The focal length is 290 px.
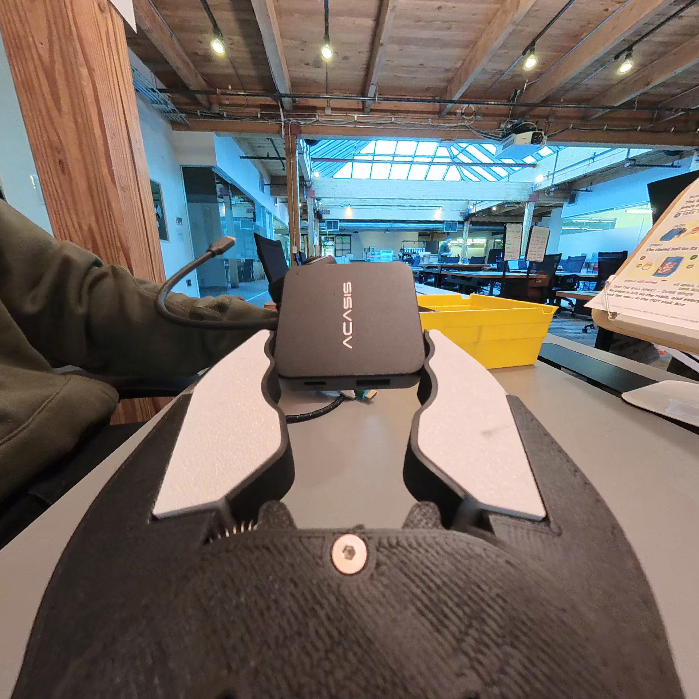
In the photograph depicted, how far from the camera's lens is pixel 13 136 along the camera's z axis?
94.22 inches

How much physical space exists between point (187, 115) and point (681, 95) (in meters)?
7.64

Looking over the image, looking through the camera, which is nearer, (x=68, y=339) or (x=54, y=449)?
(x=54, y=449)

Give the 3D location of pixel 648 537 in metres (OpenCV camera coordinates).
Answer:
(0.194, 0.122, 0.190)

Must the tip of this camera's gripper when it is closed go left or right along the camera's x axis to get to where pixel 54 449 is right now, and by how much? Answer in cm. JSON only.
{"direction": "left", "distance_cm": 25.9}

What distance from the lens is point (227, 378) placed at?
0.10 meters

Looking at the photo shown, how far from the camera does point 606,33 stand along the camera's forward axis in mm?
3223

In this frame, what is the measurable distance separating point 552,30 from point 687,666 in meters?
5.47

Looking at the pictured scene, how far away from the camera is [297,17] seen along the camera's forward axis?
3.23m

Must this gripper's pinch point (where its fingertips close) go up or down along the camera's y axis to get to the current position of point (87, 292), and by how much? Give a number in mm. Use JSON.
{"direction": "up", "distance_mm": 62}

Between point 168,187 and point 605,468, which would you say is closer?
point 605,468

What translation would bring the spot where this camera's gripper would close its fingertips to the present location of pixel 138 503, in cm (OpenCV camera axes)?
(-4.4, 4.0, -8.4)

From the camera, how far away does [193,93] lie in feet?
12.84

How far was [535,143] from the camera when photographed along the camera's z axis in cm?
440.0

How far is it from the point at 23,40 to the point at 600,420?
1.27 m

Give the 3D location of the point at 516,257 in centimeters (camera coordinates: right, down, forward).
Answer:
(158.5, -87.1, 279.0)

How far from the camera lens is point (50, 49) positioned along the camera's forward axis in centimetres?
63.7

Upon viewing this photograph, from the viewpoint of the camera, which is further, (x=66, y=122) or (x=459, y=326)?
(x=66, y=122)

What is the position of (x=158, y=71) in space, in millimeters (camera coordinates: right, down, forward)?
(-2651, -3867, 4080)

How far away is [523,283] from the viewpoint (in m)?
3.29

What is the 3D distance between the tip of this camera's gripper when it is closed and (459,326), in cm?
33.2

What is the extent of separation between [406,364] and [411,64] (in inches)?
217.23

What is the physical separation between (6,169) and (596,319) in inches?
152.64

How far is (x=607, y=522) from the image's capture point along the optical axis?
2.30 inches

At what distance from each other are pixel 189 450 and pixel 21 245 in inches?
16.19

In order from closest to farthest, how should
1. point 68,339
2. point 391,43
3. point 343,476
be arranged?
point 343,476 → point 68,339 → point 391,43

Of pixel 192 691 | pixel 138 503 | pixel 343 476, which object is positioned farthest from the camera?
pixel 343 476
